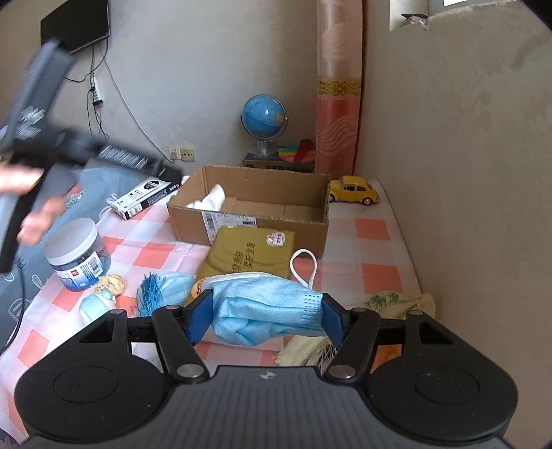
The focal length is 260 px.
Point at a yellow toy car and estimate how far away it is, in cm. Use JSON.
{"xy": [354, 190], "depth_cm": 45.7}
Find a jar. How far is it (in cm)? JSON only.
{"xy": [78, 256], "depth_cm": 28.3}
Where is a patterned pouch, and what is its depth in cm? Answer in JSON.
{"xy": [397, 301], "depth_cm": 25.2}
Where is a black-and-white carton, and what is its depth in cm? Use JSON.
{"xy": [148, 197], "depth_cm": 47.8}
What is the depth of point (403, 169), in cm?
40.6
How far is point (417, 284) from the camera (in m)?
0.304
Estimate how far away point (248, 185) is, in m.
0.448
